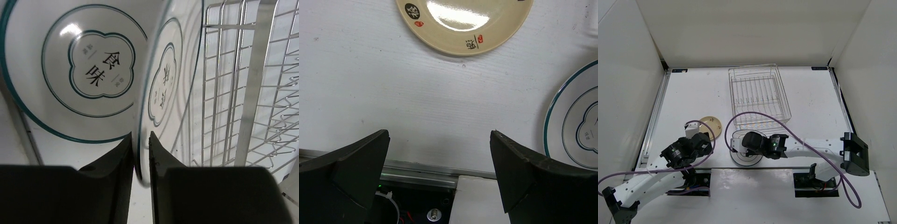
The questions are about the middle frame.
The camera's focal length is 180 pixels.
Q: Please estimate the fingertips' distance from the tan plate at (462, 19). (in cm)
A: Looks like 13.8 cm.
